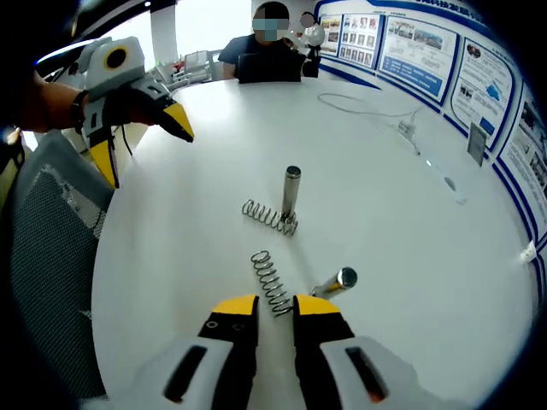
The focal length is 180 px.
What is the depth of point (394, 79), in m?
1.555
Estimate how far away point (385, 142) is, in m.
0.289
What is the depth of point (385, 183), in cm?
21.3
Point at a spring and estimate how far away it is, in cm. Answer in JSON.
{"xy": [262, 264], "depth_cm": 14.3}
